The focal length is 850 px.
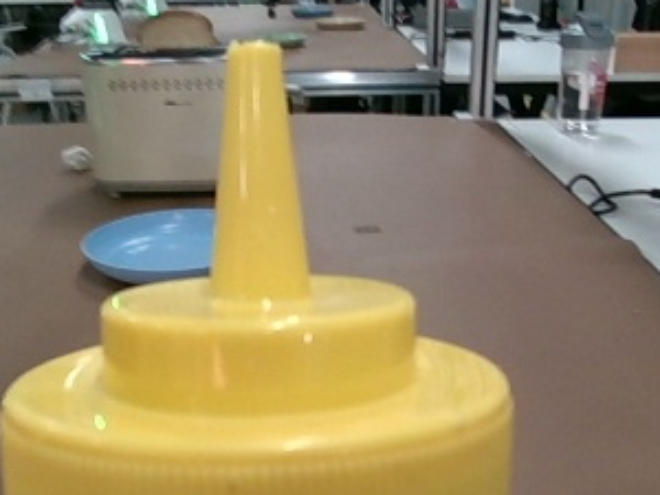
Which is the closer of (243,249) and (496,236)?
(243,249)

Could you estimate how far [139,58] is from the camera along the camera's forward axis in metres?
1.084

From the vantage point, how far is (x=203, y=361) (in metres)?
0.082

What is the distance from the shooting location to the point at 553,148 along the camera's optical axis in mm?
1402

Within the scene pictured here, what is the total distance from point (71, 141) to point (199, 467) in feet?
4.791

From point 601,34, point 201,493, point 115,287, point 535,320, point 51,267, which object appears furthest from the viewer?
point 601,34

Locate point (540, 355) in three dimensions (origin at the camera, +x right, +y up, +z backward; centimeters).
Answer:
(17.1, -8.8, -68.2)

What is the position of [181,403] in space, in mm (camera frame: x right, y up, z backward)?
(-14, -15, -82)

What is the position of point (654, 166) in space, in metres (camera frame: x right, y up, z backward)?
(0.490, 0.121, -1.283)

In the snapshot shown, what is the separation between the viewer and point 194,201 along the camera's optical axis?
110.9 cm

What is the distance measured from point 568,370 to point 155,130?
63.6cm

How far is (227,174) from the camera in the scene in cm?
9.7

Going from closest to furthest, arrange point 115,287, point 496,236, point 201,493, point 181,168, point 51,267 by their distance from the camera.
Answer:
point 201,493 → point 115,287 → point 51,267 → point 496,236 → point 181,168

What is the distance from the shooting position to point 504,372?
65.3cm

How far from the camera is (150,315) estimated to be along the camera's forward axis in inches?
3.40

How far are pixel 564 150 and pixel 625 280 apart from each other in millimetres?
588

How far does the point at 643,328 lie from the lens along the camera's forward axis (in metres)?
0.725

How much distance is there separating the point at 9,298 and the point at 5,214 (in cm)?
29.1

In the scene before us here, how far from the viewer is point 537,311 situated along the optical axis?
765 mm

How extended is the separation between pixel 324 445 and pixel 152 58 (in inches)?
41.75

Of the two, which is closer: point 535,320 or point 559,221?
point 535,320
